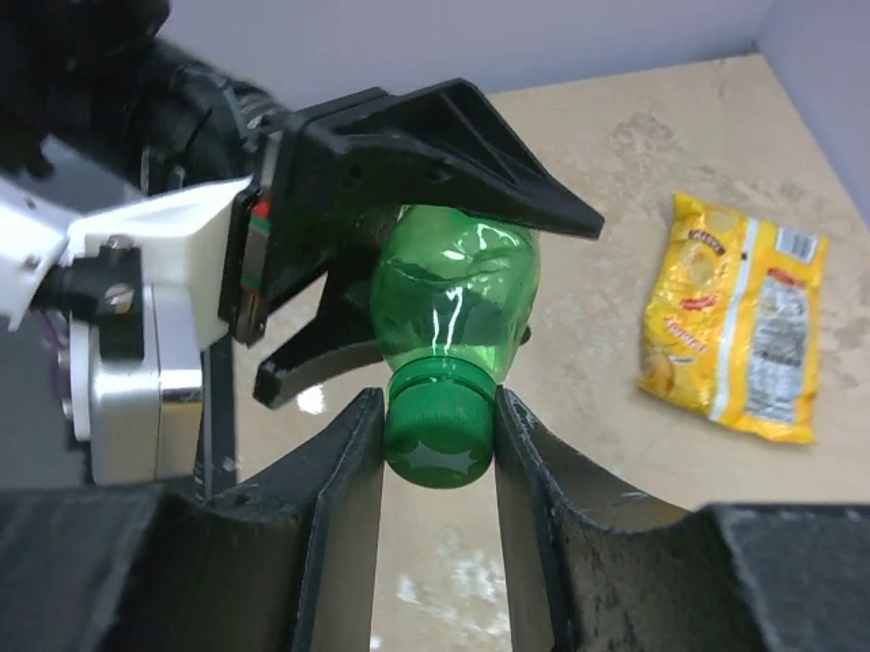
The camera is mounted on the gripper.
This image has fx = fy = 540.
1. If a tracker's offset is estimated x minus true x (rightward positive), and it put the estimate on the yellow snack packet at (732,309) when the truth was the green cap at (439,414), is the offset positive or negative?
positive
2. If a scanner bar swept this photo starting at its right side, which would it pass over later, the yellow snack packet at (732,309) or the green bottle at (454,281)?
the green bottle
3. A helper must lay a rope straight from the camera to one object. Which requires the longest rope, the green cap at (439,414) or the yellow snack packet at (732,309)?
the yellow snack packet
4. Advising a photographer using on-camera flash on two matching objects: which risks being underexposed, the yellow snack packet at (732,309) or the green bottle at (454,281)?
the yellow snack packet
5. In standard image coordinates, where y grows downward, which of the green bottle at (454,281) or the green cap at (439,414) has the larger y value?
the green cap
